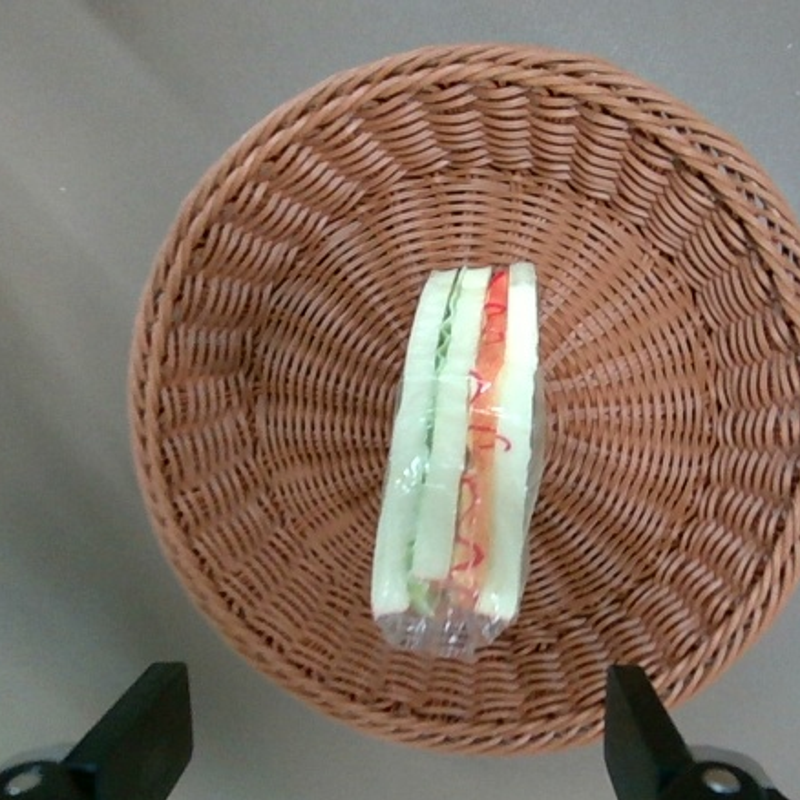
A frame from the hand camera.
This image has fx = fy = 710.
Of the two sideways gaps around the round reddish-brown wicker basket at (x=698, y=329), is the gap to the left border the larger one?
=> Yes.
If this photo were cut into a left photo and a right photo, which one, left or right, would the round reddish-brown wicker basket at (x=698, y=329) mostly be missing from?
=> Left.
